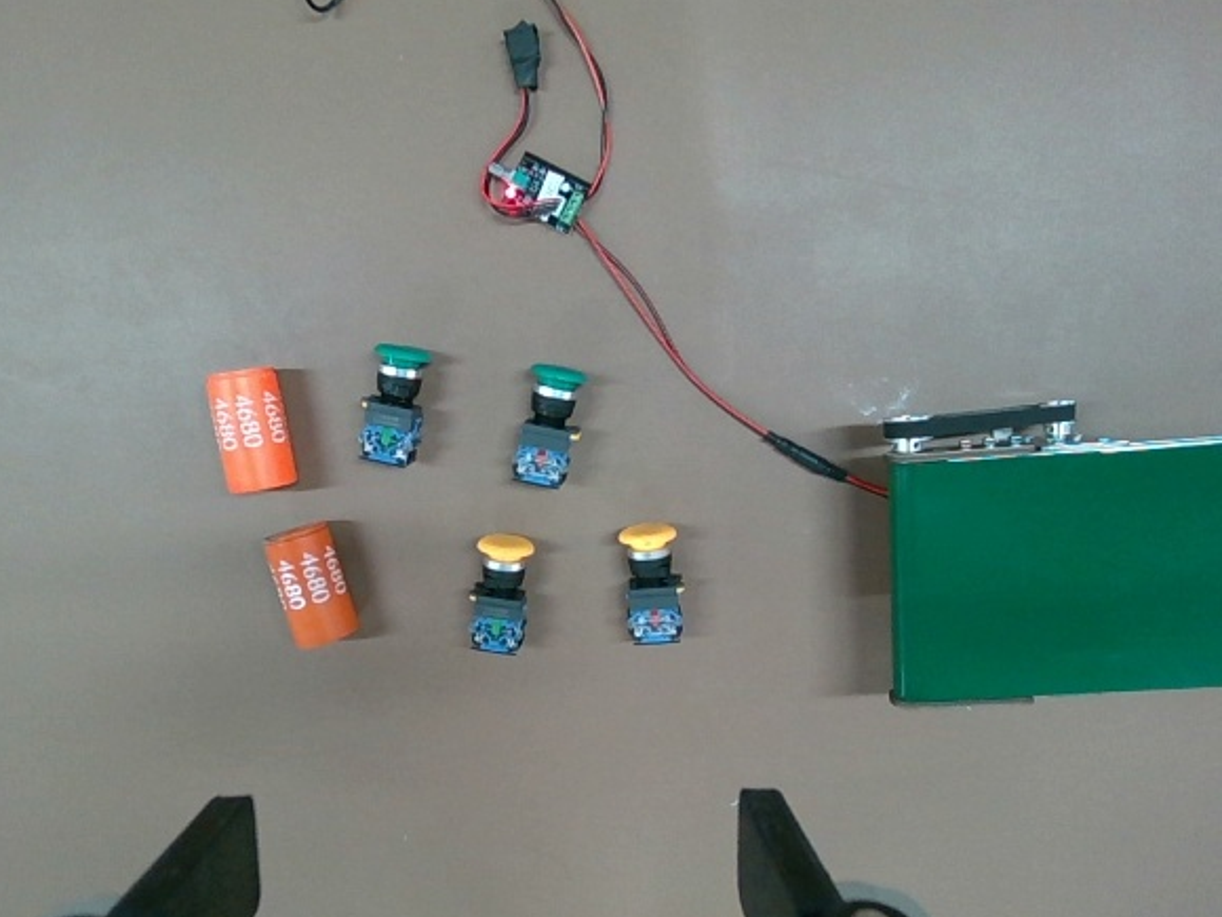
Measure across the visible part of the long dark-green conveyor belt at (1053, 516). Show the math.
True size ≈ 17.6 cm
Edges: (1051, 403), (1058, 694)
Apparent size = √((1058 − 1051)² + (694 − 403)²) = 291 px
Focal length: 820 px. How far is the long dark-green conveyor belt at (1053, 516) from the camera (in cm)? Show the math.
Depth = focal length × true size / apparent size = 820 × 17.6 / 291 = 49.6 cm
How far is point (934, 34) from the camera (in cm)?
50.3
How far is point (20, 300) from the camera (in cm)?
58.0
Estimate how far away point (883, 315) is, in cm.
53.3
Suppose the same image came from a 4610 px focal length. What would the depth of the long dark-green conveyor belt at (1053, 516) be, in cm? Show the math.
Depth = focal length × true size / apparent size = 4610 × 17.6 / 291 = 278.8 cm
